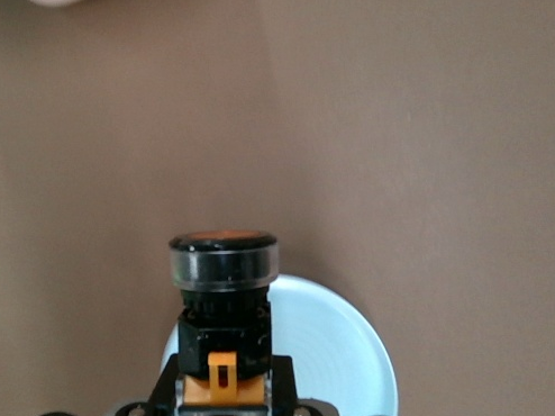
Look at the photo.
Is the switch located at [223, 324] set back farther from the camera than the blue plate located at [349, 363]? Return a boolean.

false

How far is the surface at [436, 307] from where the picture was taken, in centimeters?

Roughly 34.2 centimeters from the viewpoint.

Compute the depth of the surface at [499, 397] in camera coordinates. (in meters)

It's 0.335 meters away.

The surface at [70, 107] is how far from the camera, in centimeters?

It's 37.9 centimeters away.

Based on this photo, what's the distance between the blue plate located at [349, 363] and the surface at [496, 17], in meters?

~0.289 meters

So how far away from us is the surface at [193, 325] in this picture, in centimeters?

Around 12.5 centimeters.

